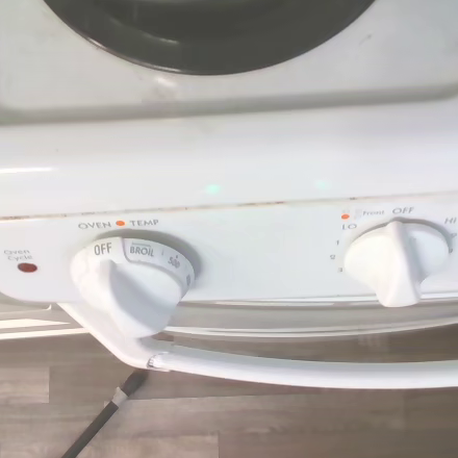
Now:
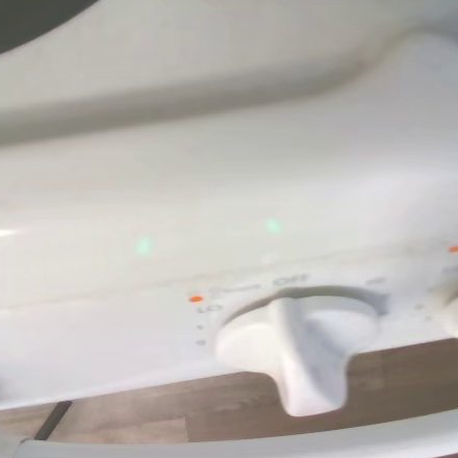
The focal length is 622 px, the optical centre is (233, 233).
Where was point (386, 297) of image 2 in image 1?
[454, 235]
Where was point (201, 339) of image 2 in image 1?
[333, 254]
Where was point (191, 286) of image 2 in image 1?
[346, 206]
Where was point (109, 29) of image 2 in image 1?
[324, 59]
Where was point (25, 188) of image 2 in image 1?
[281, 132]
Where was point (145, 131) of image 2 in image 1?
[344, 110]
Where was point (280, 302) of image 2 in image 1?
[394, 223]
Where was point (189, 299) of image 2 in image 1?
[342, 216]
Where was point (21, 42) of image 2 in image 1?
[278, 61]
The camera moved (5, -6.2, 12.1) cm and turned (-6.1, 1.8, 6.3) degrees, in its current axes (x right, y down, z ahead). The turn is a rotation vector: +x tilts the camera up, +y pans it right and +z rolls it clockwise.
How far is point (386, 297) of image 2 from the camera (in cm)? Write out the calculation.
Match in image 1: (454, 235)
Lens distortion: small
Corrected for the turn = (454, 235) rotated by (6.1, -1.8, -6.3) degrees = (429, 146)
Shift in y = 146 - 297 = -151 px
Pixels from centre = 146 - 233 = -87 px
Depth = (focal length * move down - pixels from centre * move ahead) / shift = (622 * (-6.2) - (-87) * 12.1) / (-151) = (-3856.4 - (-1052.7)) / (-151) = -2803.7 / (-151) = 18.6 cm
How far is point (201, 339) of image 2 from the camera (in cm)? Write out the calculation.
Match in image 1: (333, 254)
Lens distortion: small
Corrected for the turn = (333, 254) rotated by (6.1, -1.8, -6.3) degrees = (311, 178)
Shift in y = 178 - 339 = -161 px
Pixels from centre = 178 - 233 = -55 px
Depth = (focal length * move down - pixels from centre * move ahead) / shift = (622 * (-6.2) - (-55) * 12.1) / (-161) = (-3856.4 - (-665.5)) / (-161) = -3190.9 / (-161) = 19.8 cm
